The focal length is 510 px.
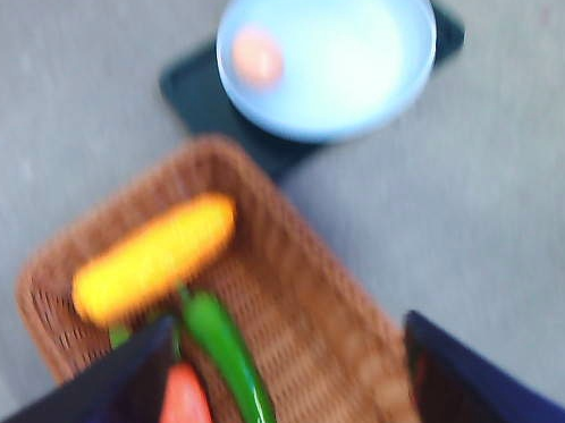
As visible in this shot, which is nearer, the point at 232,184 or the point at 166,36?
the point at 232,184

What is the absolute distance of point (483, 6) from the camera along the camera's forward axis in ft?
1.693

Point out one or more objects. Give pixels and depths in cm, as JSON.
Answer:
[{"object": "brown woven wicker basket", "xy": [305, 328], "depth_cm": 39.9}]

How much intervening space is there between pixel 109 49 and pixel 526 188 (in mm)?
437

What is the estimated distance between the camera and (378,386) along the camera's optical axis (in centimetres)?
36.0

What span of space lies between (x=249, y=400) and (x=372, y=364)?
0.290ft

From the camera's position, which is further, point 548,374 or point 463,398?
point 548,374

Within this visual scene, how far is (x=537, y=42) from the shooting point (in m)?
0.492

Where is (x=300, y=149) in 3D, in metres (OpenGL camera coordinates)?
(0.016, 0.057, -0.471)

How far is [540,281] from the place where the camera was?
403mm

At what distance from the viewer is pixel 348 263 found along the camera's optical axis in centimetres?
42.6

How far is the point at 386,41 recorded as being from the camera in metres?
0.506

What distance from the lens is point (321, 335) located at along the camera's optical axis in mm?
394

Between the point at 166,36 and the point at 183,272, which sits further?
the point at 166,36

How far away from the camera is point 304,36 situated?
1.706 ft

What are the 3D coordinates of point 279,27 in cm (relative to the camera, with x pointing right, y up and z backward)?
(-0.3, 18.8, -52.5)

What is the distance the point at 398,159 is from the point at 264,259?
152 millimetres

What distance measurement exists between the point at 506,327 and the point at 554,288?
0.050 metres
